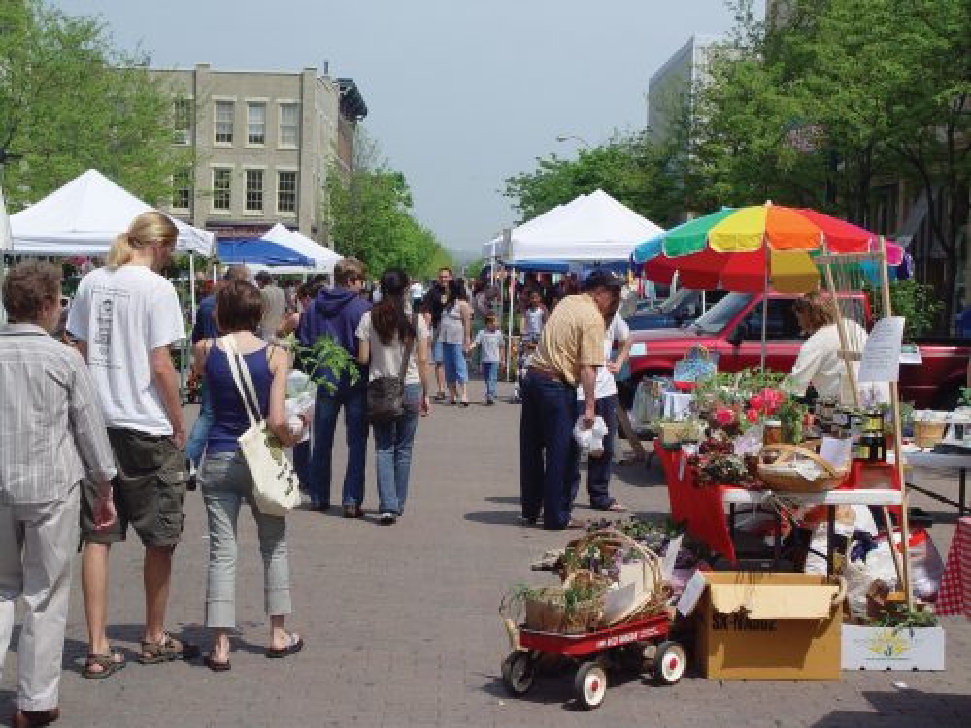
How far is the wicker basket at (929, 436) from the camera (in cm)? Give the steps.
Endpoints: (912, 434), (944, 434)
Actual size ≈ 21.0 cm
Size in the image = 944 − 912 = 32 px
Focal length ≈ 1510 px
Distance from the camera = focal length × actual size / size in the image = 1510 × 21.0 / 32 = 990.9 cm
